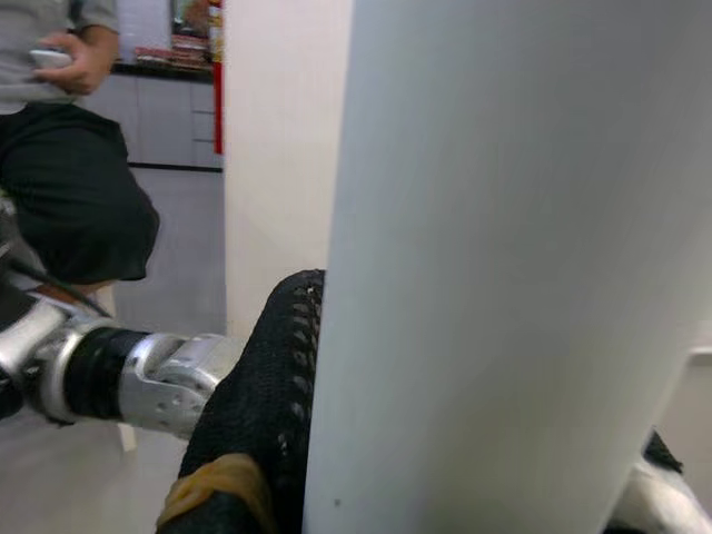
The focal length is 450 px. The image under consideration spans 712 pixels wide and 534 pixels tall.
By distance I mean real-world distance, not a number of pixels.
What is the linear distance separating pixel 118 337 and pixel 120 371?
0.076 ft

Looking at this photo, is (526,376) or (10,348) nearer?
(526,376)

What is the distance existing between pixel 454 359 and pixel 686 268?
28 millimetres

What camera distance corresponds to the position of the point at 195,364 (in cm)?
26.6

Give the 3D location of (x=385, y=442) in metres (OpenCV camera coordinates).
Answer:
(0.003, 0.025, 0.062)

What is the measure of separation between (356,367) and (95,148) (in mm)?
1044

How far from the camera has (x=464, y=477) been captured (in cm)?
6.2

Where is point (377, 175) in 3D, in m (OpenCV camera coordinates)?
(0.002, -0.010, 0.053)

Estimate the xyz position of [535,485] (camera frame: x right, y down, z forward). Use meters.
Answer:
(0.024, 0.030, 0.061)

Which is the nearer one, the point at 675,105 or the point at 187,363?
the point at 675,105

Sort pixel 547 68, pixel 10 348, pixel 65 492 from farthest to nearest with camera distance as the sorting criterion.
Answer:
pixel 65 492
pixel 10 348
pixel 547 68

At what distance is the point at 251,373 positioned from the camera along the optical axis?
0.219 feet

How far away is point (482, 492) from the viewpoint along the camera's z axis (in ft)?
0.20

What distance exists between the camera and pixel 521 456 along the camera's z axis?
0.06m

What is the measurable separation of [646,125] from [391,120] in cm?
2.6

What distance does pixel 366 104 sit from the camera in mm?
52

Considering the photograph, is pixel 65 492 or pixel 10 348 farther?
pixel 65 492

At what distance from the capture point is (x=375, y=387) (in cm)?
6.0

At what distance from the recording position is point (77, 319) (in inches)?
10.90

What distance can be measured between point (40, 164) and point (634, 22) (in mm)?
1070

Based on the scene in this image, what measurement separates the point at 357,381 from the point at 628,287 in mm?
35

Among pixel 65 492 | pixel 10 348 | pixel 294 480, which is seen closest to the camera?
pixel 294 480

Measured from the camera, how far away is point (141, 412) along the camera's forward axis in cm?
24.7
